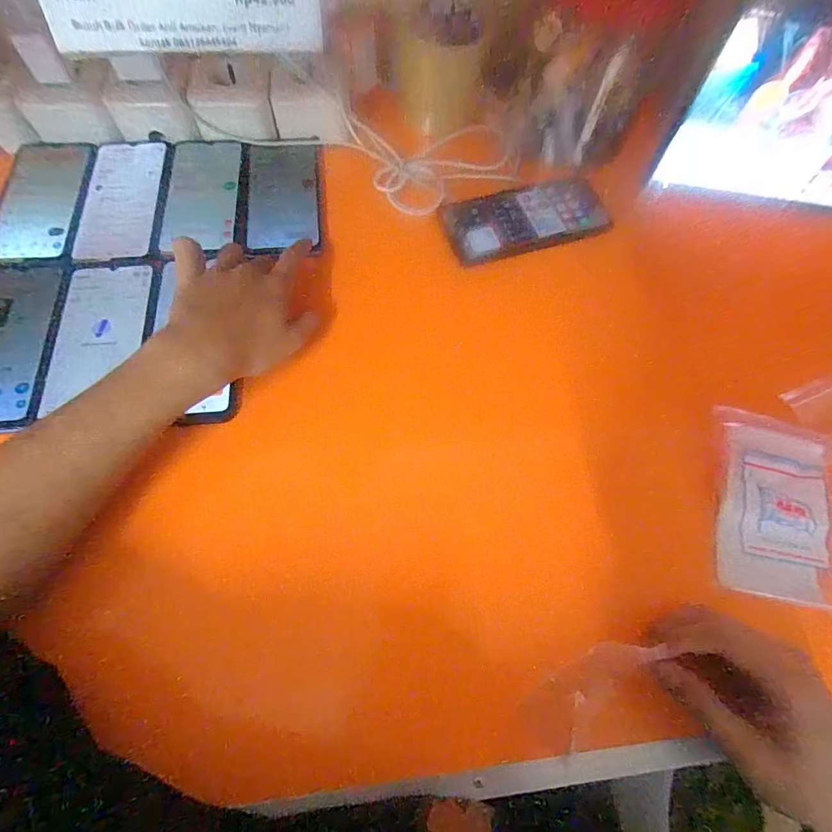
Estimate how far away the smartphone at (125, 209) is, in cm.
44.3
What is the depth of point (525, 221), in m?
0.455
